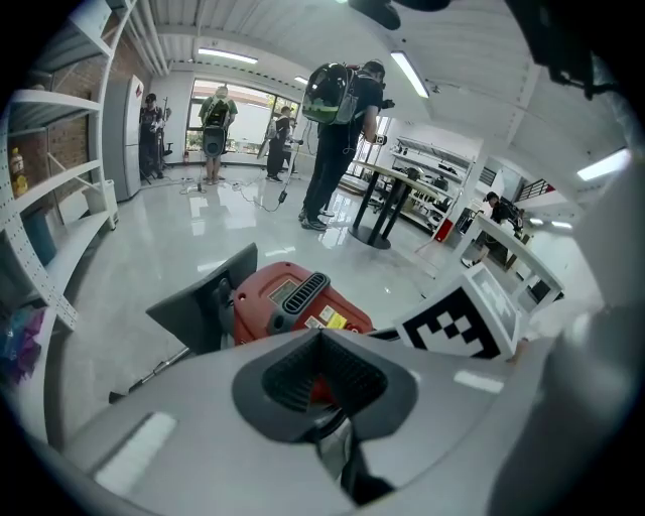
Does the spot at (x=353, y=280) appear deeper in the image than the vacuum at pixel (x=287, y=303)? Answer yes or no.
yes
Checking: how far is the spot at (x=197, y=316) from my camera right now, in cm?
Maybe 24.3cm.
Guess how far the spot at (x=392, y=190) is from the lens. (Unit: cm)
It's about 125.0cm away.
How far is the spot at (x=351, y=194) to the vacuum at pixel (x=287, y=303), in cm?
437.0cm
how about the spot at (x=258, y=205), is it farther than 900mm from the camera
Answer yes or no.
yes
